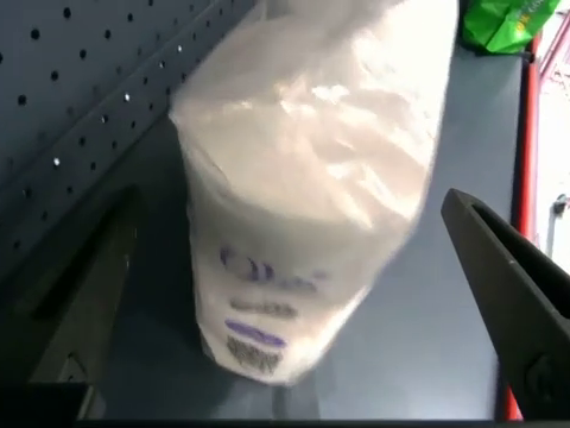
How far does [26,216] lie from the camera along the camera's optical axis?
23.3 cm

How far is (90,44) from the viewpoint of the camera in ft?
0.781

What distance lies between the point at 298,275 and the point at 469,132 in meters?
0.269

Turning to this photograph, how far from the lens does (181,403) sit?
202mm

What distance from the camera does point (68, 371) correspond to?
7.4 centimetres

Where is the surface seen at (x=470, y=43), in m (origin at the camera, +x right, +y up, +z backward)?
(0.193, 0.177, -0.414)

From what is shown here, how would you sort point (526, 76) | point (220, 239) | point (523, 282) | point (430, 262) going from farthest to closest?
point (526, 76)
point (430, 262)
point (220, 239)
point (523, 282)

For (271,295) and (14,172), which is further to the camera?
(14,172)

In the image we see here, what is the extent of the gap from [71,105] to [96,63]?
3.2 cm

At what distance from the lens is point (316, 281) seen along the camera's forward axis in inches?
4.37

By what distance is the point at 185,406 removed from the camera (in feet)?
0.660

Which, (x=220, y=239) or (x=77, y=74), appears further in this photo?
(x=77, y=74)

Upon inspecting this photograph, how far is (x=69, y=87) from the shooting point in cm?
23.2

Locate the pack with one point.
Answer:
(298,203)

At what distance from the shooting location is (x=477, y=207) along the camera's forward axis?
111 mm

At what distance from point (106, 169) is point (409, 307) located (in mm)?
231

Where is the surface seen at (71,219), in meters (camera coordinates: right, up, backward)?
(-0.148, -0.004, -0.262)

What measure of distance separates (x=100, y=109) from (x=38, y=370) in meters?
0.236
